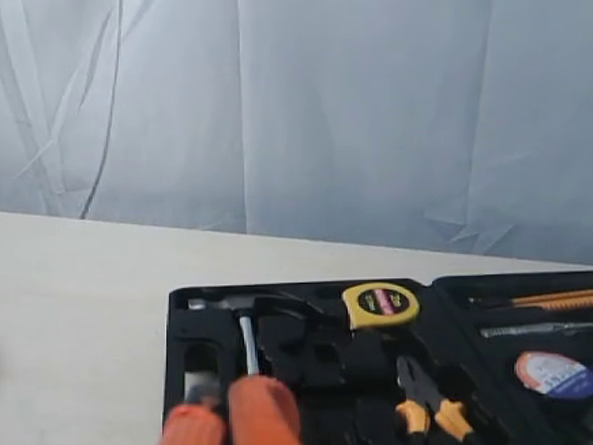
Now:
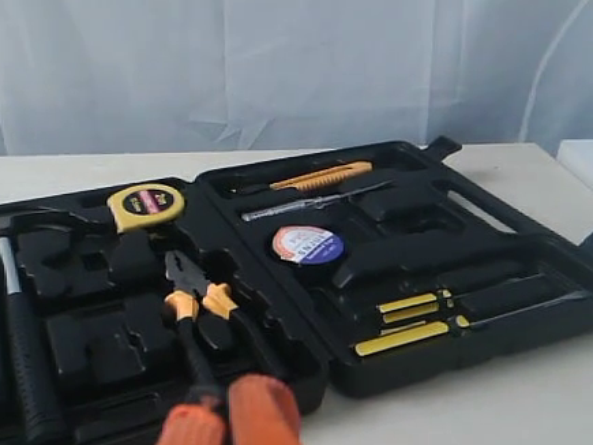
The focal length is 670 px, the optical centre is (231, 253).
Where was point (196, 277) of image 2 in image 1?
[429, 390]
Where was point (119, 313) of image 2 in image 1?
[349, 412]
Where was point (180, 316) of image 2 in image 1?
[412, 428]
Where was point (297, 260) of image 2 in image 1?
[544, 391]
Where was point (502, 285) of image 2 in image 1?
out of view
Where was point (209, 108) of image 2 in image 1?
[447, 209]
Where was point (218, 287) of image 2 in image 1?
[453, 405]
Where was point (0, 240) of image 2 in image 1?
[243, 320]
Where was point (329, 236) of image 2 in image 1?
[581, 370]
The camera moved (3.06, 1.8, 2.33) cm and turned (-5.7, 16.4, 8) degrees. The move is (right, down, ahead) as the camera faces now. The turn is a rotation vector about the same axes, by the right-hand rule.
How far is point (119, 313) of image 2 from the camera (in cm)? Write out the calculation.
Same point in image 1: (349, 412)
Lens distortion: small
Corrected for the turn = (349, 412) rotated by (5.7, -16.4, -8) degrees = (172, 337)
Shift in x = 172 - 119 = 53 px
Pixels from centre = 172 - 231 = -59 px
Depth = (focal length * move right - pixels from centre * move ahead) / shift = (670 * 3.06 - (-59) * 2.33) / 53 = (2050.2 - (-137.47)) / 53 = 2187.67 / 53 = 41.3 cm
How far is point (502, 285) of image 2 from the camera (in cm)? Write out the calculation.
Same point in image 1: out of view, so can't triangulate
Estimated depth: about 43.3 cm
